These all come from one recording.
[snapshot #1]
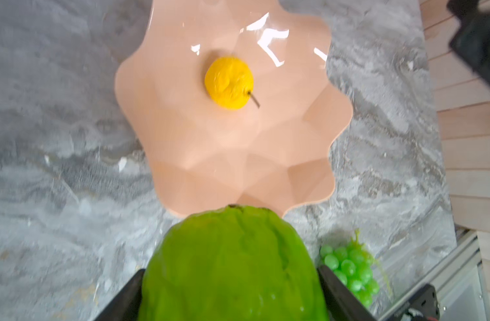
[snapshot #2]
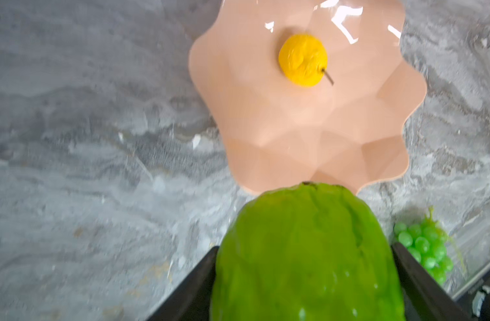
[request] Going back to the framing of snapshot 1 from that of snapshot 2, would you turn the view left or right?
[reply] right
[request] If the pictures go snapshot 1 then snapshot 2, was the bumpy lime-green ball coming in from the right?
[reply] no
